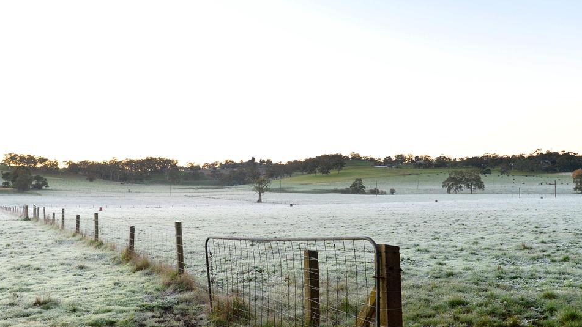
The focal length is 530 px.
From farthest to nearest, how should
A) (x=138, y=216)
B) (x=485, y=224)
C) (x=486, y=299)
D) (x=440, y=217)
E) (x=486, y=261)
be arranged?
1. (x=138, y=216)
2. (x=440, y=217)
3. (x=485, y=224)
4. (x=486, y=261)
5. (x=486, y=299)

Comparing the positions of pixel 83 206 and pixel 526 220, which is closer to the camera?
pixel 526 220

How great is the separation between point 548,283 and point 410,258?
437 centimetres

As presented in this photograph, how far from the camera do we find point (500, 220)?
29.9m

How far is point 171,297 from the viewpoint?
409 inches

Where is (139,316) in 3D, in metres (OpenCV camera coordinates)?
(-2.67, 2.70, 9.16)

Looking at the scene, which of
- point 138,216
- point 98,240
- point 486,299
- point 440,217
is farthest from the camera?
point 138,216

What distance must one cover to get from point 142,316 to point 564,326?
264 inches

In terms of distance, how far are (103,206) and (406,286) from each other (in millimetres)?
71772

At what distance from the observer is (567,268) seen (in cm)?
1266

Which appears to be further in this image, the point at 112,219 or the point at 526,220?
the point at 112,219

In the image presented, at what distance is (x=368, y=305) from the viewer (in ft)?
21.5

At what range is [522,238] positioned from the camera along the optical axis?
19738 mm

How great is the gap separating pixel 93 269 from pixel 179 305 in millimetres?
5288

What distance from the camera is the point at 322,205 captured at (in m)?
75.5

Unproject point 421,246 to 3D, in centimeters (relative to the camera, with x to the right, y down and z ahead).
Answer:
(429, 275, 1786)

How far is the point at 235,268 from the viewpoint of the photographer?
14228 millimetres

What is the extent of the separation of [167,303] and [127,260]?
526 centimetres

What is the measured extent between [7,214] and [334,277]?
48.5m

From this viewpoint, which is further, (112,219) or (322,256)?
(112,219)

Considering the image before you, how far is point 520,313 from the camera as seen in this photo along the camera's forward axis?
29.1 feet

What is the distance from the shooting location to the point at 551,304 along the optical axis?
919 cm

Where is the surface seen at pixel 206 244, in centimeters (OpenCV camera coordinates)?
(-160, 152, 986)
